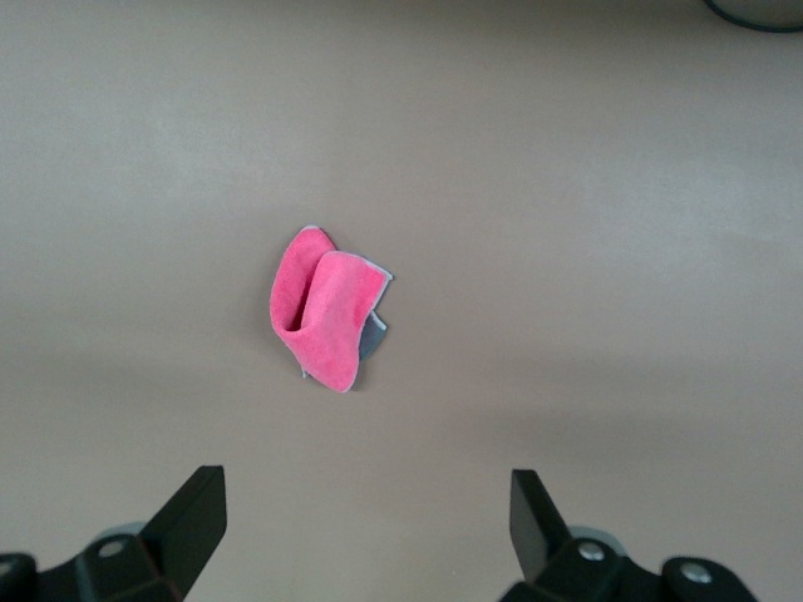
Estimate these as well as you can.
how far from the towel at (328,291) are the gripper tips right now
14.7 inches
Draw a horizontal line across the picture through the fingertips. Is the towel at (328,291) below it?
no
